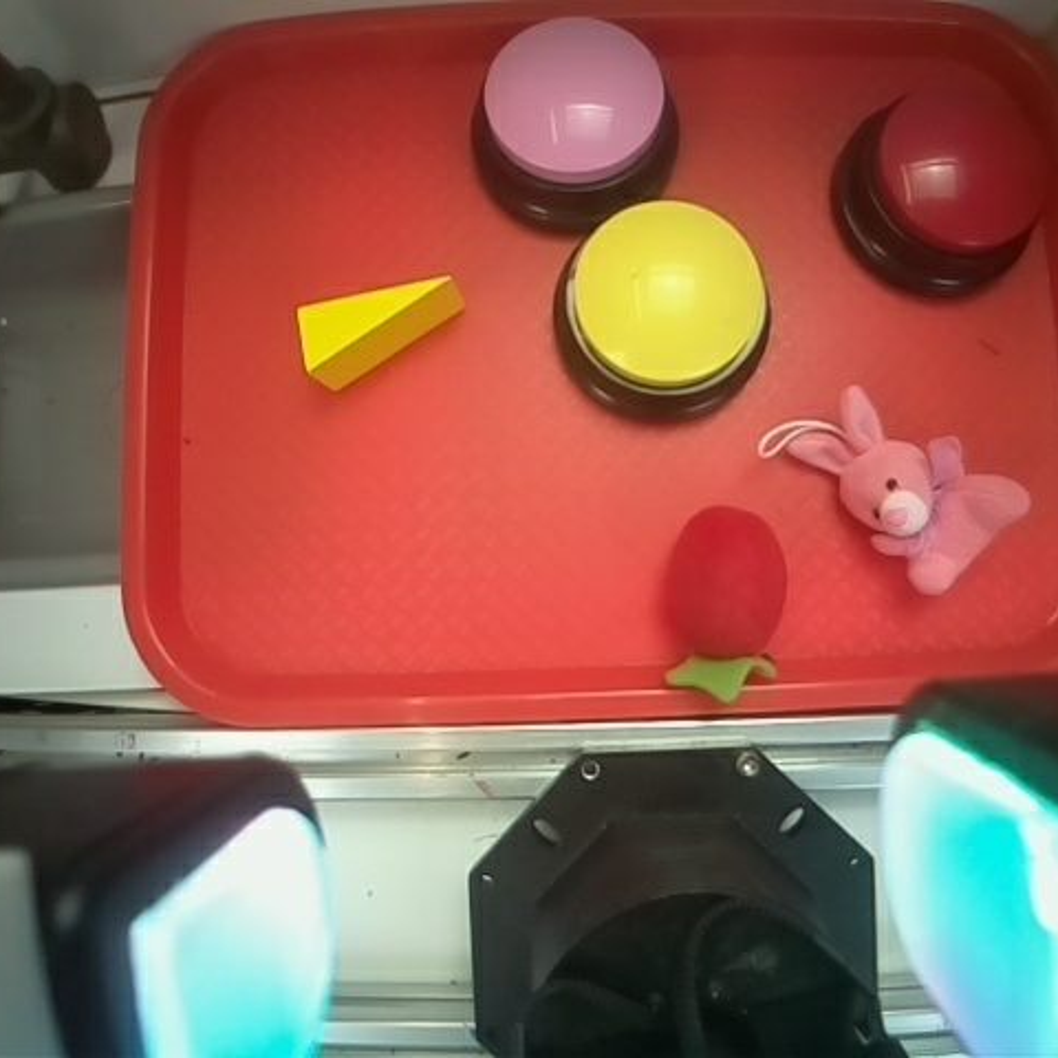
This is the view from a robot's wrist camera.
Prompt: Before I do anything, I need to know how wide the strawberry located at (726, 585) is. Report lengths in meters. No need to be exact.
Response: 0.04 m.

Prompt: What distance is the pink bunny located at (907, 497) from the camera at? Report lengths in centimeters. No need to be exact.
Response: 26 cm.

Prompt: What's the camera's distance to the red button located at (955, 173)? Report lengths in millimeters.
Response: 275 mm.

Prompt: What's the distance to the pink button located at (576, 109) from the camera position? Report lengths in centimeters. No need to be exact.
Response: 27 cm.

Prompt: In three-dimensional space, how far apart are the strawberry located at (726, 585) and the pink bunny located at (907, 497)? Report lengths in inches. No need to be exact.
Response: 3 in.

